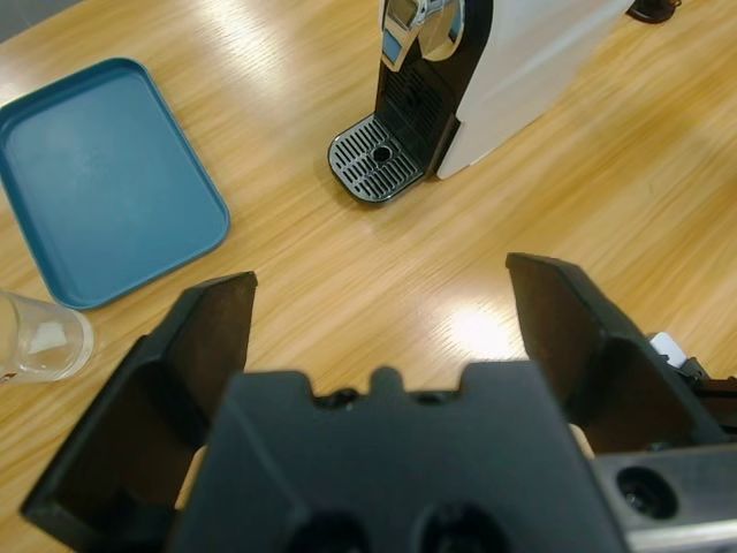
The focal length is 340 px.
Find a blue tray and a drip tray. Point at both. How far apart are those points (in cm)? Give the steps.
Blue tray: at (116, 202), depth ~ 32.9 cm
Drip tray: at (370, 160), depth ~ 34.7 cm
Difference across the image ~ 25.0 cm
Depth difference = 34.7 - 32.9 = 1.8 cm
Total distance = sqrt(difference across the image**2 + depth difference**2) = sqrt(25.0**2 + 1.8**2) = 25.1 cm
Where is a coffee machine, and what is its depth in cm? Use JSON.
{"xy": [472, 69], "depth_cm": 22.1}
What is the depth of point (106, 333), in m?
0.307
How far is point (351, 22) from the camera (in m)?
0.400
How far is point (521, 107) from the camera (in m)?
0.327
